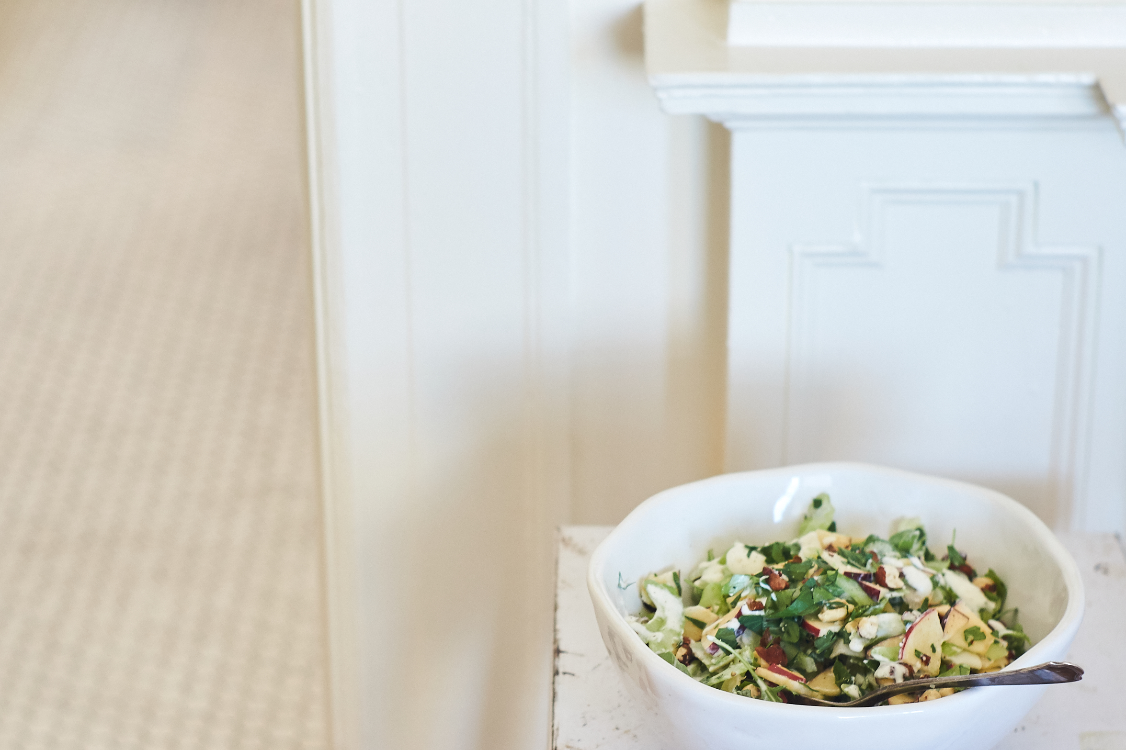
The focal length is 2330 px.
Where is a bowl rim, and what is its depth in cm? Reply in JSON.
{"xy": [837, 715], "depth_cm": 122.3}
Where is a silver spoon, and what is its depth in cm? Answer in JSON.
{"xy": [965, 682], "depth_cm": 124.5}
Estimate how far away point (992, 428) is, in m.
1.700
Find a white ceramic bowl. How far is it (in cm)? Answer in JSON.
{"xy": [837, 731], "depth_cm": 122.9}
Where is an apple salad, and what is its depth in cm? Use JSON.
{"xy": [829, 614], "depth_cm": 132.8}
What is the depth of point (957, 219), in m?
1.631
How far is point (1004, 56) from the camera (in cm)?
153.6
